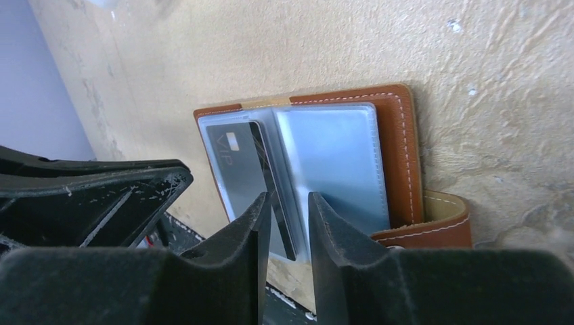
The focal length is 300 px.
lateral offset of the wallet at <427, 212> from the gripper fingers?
5.2 cm right
